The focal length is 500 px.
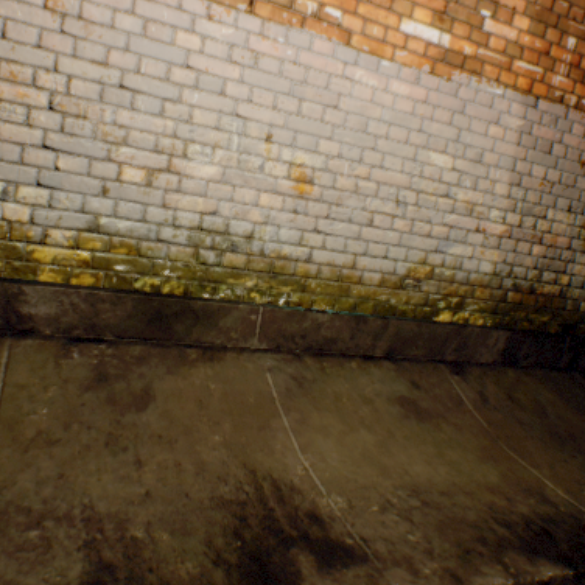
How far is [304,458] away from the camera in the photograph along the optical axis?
2296 millimetres

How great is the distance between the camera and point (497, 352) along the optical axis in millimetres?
3698

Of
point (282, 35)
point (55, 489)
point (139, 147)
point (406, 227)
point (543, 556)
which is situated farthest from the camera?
point (406, 227)

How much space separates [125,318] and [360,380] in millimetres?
1337

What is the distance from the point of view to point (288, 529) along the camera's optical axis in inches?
73.4

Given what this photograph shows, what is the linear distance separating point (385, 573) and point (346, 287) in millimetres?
1675

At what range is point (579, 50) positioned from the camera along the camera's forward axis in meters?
3.60

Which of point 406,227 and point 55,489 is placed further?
point 406,227

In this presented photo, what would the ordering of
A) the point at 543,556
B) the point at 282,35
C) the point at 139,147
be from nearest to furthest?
the point at 543,556 → the point at 139,147 → the point at 282,35

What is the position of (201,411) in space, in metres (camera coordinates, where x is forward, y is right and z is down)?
(2.30, -0.42, 0.53)

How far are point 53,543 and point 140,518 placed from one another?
28 cm

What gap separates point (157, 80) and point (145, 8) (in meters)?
0.35

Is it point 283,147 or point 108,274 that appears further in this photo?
point 283,147

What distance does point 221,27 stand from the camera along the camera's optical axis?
247 centimetres

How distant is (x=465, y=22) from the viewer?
3126mm

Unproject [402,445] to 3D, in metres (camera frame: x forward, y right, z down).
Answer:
(2.62, 0.52, 0.73)

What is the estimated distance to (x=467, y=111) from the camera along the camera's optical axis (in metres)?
3.30

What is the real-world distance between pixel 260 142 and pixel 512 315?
2.33 m

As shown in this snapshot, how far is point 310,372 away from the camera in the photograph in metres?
2.80

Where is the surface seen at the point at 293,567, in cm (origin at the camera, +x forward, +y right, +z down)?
(170, -1, 85)

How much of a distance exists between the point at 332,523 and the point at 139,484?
72 cm

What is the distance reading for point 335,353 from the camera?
3.07m

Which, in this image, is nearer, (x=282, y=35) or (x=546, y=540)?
(x=546, y=540)
